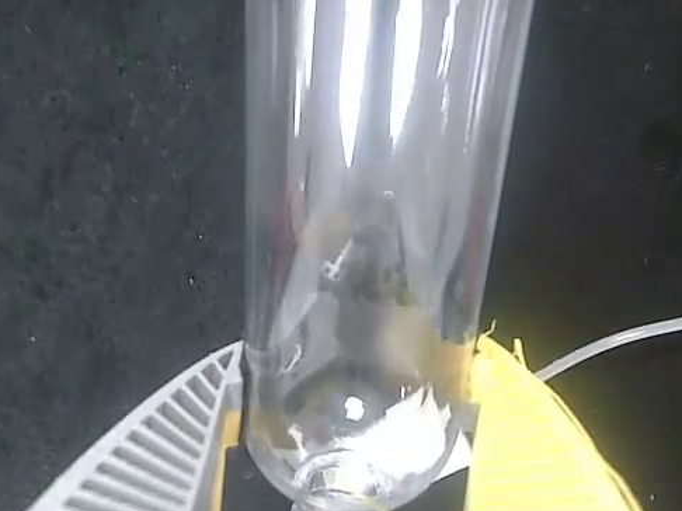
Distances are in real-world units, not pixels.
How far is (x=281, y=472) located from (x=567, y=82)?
131mm

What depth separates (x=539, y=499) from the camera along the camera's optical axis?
90 mm

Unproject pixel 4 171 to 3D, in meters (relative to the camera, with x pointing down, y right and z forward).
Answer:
(-0.023, -0.094, 0.179)

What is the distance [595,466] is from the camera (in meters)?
0.10

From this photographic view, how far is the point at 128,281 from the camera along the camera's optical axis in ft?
0.60

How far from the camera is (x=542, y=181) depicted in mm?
181

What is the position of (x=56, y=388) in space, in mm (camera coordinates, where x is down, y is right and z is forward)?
(39, -83, 185)

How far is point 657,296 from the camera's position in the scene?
0.608 feet

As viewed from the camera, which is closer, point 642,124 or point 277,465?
point 277,465

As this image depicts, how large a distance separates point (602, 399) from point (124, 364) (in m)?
0.14

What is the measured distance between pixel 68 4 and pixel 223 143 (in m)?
0.06

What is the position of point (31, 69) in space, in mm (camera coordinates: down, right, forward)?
(-51, -85, 176)

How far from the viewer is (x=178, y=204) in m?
0.18

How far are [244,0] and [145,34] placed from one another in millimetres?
29

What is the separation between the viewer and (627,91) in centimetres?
18.0

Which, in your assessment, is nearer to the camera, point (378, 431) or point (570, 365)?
point (378, 431)

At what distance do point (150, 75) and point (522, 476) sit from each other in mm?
141

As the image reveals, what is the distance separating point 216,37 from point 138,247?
0.205 feet

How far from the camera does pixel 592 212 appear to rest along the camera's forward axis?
0.18 metres

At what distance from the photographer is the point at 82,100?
17.7 cm

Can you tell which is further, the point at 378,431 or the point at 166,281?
the point at 166,281
